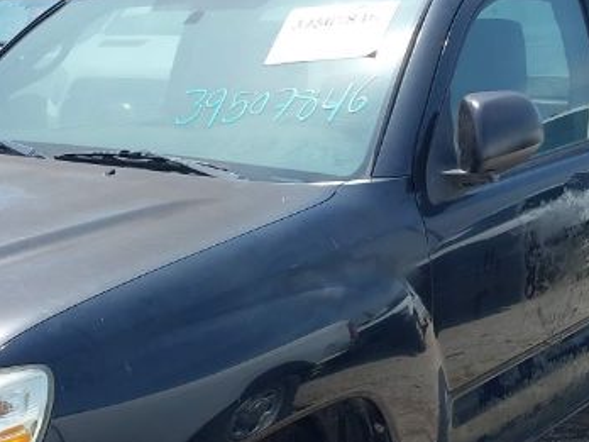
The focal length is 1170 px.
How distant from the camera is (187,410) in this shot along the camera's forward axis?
2.12 meters

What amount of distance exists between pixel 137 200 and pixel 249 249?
412mm

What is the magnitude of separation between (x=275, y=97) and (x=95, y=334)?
4.07 ft

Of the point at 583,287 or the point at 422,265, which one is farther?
the point at 583,287

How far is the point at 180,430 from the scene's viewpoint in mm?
2097

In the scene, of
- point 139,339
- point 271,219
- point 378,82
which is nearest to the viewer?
point 139,339

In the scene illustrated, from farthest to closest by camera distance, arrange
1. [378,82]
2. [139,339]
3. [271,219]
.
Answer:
[378,82], [271,219], [139,339]

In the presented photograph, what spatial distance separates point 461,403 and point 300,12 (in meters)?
1.16

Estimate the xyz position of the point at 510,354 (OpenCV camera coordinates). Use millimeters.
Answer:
(578, 363, 3202)

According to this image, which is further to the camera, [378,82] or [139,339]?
[378,82]

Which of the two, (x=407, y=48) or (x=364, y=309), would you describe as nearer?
(x=364, y=309)

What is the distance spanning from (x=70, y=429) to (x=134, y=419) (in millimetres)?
130

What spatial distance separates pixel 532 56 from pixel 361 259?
1.31m

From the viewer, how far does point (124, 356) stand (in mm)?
2059

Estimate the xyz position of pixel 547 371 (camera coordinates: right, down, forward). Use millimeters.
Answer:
(723, 436, 3423)

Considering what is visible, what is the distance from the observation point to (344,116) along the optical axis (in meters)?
3.00

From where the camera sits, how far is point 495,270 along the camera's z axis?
3.08 m

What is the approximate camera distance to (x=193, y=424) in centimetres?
212

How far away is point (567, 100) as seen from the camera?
149 inches

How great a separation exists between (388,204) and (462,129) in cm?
29

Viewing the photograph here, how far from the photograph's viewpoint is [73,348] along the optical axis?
6.59 feet

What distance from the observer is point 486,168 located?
292cm

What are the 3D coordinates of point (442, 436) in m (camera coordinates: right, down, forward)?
(0.37, 0.53, 2.90)
